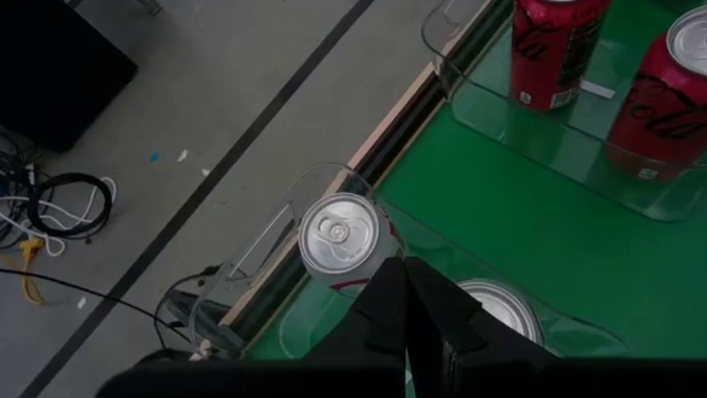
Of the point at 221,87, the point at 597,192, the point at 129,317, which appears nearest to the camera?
the point at 597,192

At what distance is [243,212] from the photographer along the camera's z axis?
1541 millimetres

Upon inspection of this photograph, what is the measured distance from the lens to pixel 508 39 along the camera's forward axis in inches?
16.44

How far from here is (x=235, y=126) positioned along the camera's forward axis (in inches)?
68.57

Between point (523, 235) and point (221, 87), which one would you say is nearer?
point (523, 235)

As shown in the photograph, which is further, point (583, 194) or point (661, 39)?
point (583, 194)

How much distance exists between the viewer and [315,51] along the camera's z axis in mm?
1768

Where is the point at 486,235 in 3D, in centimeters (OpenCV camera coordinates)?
(11.8, 3.3, 34.3)

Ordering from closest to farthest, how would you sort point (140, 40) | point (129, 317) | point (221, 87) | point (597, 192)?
point (597, 192) → point (129, 317) → point (221, 87) → point (140, 40)

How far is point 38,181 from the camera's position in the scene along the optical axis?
6.670ft

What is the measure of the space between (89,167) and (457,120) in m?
2.11

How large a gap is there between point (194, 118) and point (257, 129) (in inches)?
14.71

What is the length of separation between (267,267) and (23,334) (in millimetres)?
1901

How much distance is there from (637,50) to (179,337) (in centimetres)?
151.9

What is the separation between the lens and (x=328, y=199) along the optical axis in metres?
0.25

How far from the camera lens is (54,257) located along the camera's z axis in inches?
70.02

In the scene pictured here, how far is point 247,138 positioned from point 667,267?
5.220 ft

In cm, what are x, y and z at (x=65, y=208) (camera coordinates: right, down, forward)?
(-134.7, 4.3, 184.1)

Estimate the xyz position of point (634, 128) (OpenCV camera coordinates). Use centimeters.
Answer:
(19.3, -4.9, 26.4)

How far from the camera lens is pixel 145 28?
2.29 meters

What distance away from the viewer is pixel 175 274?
5.009 feet

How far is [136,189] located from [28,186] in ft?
2.22

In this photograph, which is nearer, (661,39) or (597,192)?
(661,39)
